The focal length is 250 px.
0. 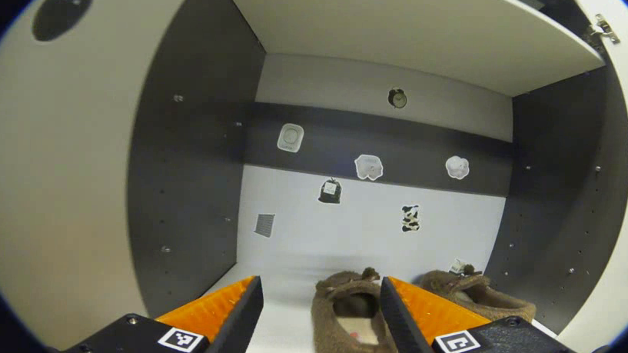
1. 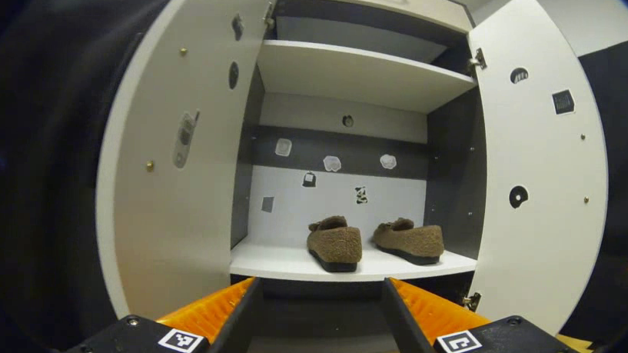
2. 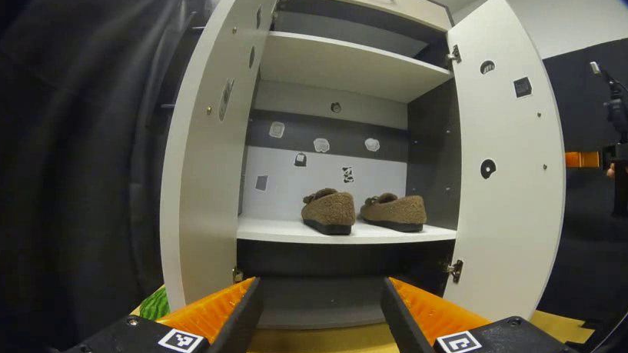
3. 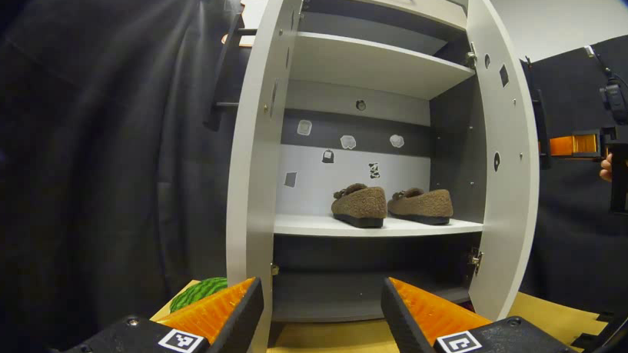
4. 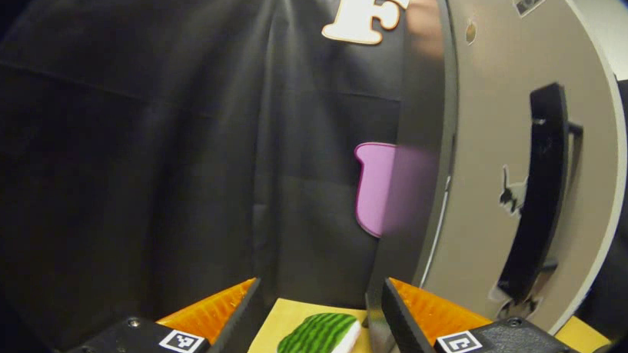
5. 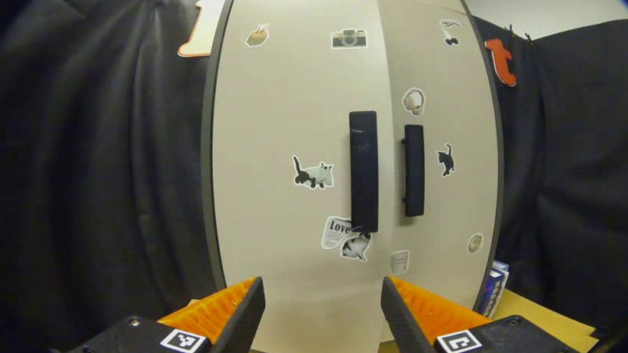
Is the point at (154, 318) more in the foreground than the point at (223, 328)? No
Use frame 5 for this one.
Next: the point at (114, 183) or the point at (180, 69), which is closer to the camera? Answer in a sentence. The nearer to the camera, of the point at (114, 183) and the point at (180, 69), is the point at (114, 183).
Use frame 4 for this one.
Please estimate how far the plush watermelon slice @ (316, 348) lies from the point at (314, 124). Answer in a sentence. As the crow flies, the plush watermelon slice @ (316, 348) to the point at (314, 124) is 62.3 centimetres.
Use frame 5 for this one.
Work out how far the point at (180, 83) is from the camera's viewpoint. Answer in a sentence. Seen from the camera, the point at (180, 83) lies at a depth of 63.6 centimetres.
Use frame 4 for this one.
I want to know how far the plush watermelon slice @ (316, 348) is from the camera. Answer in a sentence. Seen from the camera, the plush watermelon slice @ (316, 348) lies at a depth of 37.1 centimetres.
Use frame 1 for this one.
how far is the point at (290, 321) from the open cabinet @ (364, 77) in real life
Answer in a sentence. Taking depth into account, the open cabinet @ (364, 77) and the point at (290, 321) are 64.6 centimetres apart.
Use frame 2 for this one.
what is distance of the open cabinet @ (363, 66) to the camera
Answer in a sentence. The open cabinet @ (363, 66) has a depth from the camera of 53.6 centimetres.
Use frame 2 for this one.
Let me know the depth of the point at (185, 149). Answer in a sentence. The camera sees the point at (185, 149) at a depth of 13.9 centimetres.
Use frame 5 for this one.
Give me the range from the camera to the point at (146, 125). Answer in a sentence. The photo places the point at (146, 125) at a depth of 61.7 centimetres.
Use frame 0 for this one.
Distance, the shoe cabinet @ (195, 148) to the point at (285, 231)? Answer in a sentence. Measured in 3D, the distance from the shoe cabinet @ (195, 148) to the point at (285, 231) is 22.3 centimetres.
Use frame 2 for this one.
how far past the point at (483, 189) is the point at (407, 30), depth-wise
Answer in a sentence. The extra depth of the point at (407, 30) over the point at (483, 189) is 13.3 centimetres.
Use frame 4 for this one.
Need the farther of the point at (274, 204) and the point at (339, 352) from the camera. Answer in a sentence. Comparing how far the point at (274, 204) and the point at (339, 352) are from the camera, the farther is the point at (274, 204).
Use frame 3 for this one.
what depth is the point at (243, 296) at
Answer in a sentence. The range from the camera to the point at (243, 296) is 12.2 centimetres.
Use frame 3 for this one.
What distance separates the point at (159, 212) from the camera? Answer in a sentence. The distance from the camera to the point at (159, 212) comes out to 63.9 centimetres.
